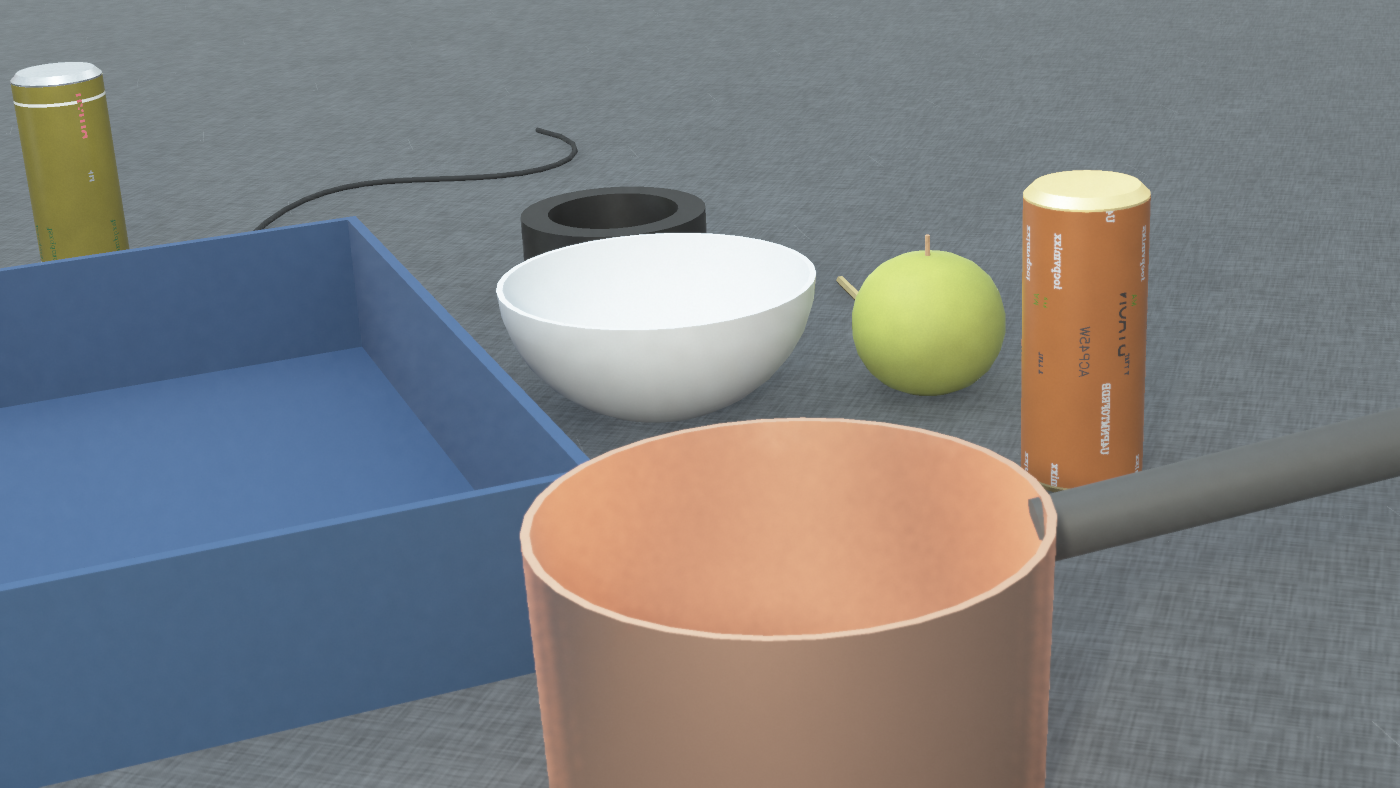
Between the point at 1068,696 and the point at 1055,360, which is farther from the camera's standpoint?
the point at 1055,360

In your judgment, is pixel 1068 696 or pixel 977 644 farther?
pixel 1068 696

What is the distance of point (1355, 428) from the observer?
0.641 metres

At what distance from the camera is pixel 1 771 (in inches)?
26.95

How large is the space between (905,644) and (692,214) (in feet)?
2.012

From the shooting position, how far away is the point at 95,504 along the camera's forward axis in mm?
914

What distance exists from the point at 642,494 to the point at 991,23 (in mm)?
1294

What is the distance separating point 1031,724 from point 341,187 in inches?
36.28

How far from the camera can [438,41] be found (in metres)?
1.962

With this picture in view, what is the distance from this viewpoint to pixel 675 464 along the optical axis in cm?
71.4

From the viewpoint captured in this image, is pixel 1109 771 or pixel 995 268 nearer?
pixel 1109 771

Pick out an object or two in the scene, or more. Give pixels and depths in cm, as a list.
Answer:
- bowl [658, 297]: 106.6 cm
- can [69, 160]: 119.9 cm

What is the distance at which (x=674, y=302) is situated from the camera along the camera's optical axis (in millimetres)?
1065

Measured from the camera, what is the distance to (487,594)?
0.733 meters

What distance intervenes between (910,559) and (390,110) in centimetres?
105.7

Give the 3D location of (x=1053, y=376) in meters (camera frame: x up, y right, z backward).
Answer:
(0.007, 0.151, -0.859)

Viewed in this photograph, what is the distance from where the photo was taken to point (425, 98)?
171.7 centimetres

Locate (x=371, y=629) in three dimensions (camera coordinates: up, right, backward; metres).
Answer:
(-0.084, -0.117, -0.720)
